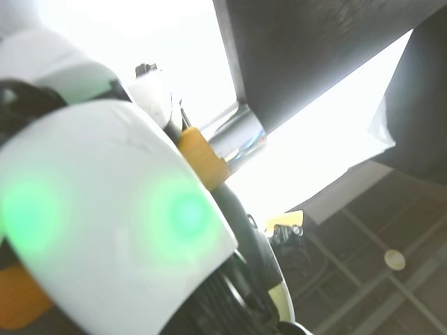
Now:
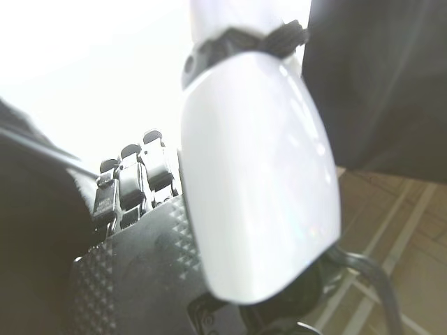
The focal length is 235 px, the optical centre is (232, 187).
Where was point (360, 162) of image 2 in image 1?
[428, 172]
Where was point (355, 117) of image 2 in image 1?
[436, 130]
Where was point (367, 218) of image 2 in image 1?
[418, 213]
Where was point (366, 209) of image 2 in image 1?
[420, 204]
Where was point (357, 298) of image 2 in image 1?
[388, 291]
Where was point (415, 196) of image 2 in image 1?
out of view
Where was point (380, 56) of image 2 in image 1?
out of view
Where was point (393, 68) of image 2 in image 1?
out of view
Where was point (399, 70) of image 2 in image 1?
out of view
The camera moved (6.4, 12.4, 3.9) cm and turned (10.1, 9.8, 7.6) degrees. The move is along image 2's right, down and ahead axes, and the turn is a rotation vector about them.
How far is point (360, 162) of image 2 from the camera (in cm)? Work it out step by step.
Match in image 1: (428, 172)
Lens distortion: too large to triangulate
Estimated depth ≈ 96.5 cm
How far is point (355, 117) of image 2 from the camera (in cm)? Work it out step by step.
Match in image 1: (436, 130)
Lens distortion: too large to triangulate
Estimated depth ≈ 79.2 cm
